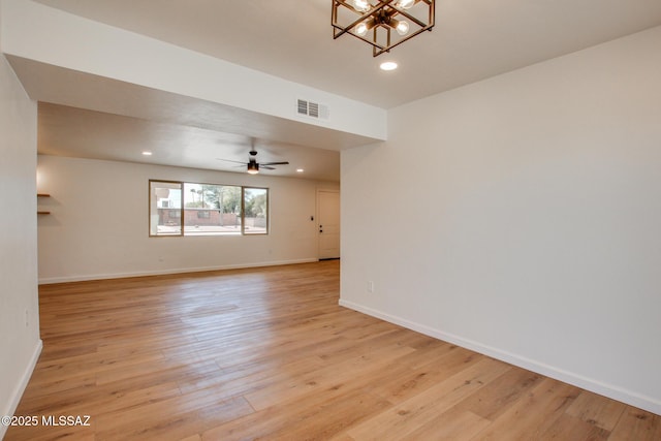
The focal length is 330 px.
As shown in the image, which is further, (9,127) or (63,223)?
(63,223)

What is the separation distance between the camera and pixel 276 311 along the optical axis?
14.6 ft

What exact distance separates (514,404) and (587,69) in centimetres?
251

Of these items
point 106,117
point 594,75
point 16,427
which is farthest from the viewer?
point 106,117

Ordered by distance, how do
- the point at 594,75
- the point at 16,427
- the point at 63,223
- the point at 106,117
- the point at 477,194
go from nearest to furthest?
the point at 16,427, the point at 594,75, the point at 477,194, the point at 106,117, the point at 63,223

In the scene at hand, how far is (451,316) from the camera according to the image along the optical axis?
131 inches

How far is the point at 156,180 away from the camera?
7.26 metres

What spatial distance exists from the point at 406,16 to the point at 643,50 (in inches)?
74.5

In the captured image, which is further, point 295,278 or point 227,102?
point 295,278

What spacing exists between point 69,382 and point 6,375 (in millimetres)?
597

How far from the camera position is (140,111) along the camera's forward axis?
294cm

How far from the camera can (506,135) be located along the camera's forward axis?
2910mm

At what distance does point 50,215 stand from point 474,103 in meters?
7.47

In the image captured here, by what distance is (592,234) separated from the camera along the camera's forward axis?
95.9 inches

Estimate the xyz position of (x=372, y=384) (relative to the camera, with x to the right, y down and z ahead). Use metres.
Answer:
(0.32, 1.26, 2.50)

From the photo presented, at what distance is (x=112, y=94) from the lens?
8.33 ft

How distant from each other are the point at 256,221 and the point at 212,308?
4314 millimetres

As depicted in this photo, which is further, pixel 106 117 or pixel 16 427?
pixel 106 117

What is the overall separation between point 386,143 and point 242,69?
1.88 metres

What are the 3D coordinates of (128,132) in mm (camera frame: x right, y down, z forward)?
(-2812, -1223, 4555)

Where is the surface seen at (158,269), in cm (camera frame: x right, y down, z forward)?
(-384, 108, 730)

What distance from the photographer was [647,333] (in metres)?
2.20

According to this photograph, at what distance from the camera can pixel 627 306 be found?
89.9 inches
